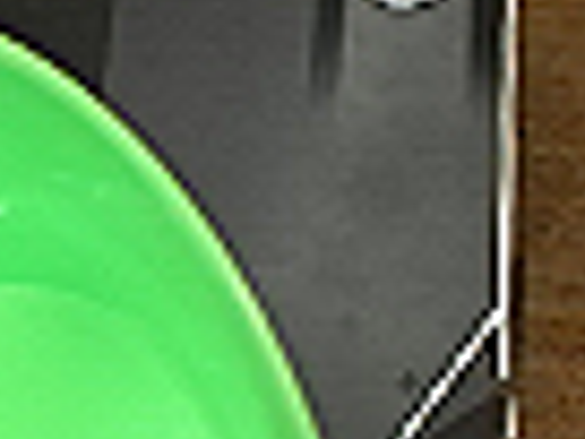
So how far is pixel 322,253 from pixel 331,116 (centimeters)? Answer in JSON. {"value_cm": 7.8}
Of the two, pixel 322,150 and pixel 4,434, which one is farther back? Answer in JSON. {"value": "pixel 322,150"}
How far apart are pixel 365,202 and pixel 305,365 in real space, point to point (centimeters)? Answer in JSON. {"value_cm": 9.3}
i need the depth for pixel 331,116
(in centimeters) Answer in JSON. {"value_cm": 44.2}
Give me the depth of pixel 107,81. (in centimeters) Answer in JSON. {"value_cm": 46.3}
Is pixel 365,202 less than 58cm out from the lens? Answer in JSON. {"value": true}
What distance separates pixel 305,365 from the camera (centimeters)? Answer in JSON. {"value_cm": 40.6}
